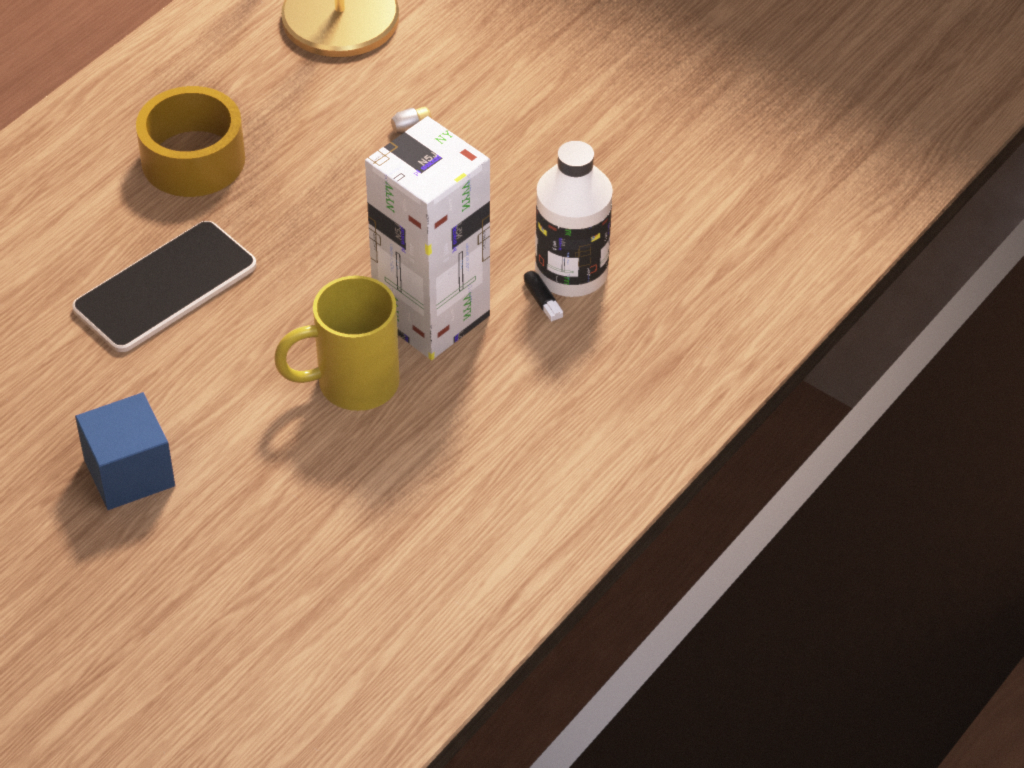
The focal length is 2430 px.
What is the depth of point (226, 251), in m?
2.130
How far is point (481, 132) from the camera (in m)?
2.241
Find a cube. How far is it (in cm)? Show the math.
Pixel: (125, 450)
Edge pixels: (109, 404), (143, 497)
Apparent size = sqrt((143 - 109)**2 + (497 - 404)**2) = 99 px
True size ~ 8.0 cm
Depth = focal length * true size / apparent size = 2430 * 8.0 / 99 = 196.4 cm
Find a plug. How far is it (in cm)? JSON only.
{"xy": [542, 295], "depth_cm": 209.2}
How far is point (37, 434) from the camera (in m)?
2.007
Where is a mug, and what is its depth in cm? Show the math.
Pixel: (350, 344)
Edge pixels: (323, 394), (381, 283)
Apparent size = sqrt((381 - 323)**2 + (394 - 283)**2) = 125 px
True size ~ 10.7 cm
Depth = focal length * true size / apparent size = 2430 * 10.7 / 125 = 208.0 cm
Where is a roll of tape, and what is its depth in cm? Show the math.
Pixel: (184, 118)
Edge pixels: (183, 87), (198, 195)
Apparent size = sqrt((198 - 183)**2 + (195 - 87)**2) = 109 px
True size ~ 10.4 cm
Depth = focal length * true size / apparent size = 2430 * 10.4 / 109 = 231.9 cm
